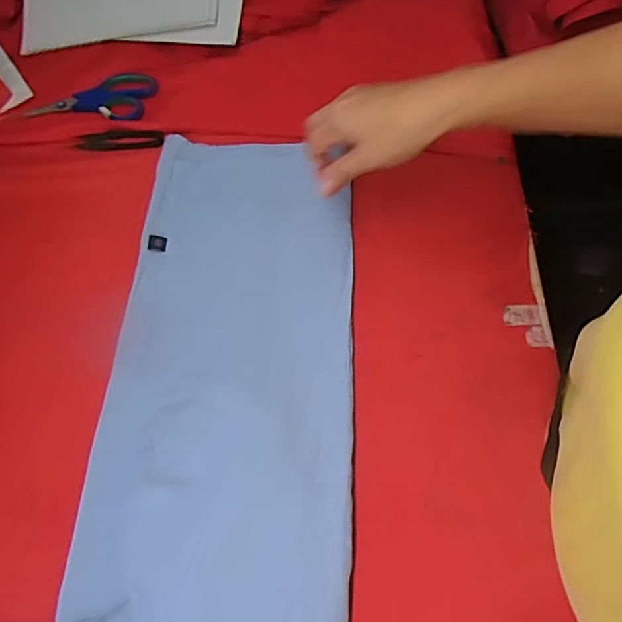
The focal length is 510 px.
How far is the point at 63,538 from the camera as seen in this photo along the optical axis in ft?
1.303

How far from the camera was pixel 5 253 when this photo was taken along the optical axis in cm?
52.6

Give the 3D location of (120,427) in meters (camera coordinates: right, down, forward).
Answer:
(-0.155, 0.095, 0.418)

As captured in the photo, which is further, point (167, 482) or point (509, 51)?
point (509, 51)

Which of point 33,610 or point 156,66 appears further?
point 156,66

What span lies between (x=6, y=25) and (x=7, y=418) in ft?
1.704

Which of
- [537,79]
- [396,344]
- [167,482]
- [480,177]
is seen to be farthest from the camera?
[480,177]

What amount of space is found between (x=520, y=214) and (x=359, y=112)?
0.665 feet

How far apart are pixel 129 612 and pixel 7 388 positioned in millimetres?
232

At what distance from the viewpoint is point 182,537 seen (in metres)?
0.363

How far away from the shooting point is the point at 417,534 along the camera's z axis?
1.268 feet

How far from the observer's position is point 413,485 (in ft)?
1.318

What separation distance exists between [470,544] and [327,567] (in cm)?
10.9

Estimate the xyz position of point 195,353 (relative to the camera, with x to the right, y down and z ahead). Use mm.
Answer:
(-99, 37, 438)

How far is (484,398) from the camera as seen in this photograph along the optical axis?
42.1 cm

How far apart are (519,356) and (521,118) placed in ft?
0.620

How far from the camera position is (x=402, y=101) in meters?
0.370

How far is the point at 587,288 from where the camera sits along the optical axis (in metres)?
1.307

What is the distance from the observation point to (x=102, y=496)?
391 mm

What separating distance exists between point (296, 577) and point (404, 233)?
1.001 ft

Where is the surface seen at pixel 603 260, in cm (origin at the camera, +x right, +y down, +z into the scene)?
(76.5, -13.3, 134.1)

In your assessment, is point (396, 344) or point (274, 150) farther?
point (274, 150)

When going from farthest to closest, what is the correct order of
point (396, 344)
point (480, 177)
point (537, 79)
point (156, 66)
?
point (156, 66) > point (480, 177) > point (396, 344) > point (537, 79)
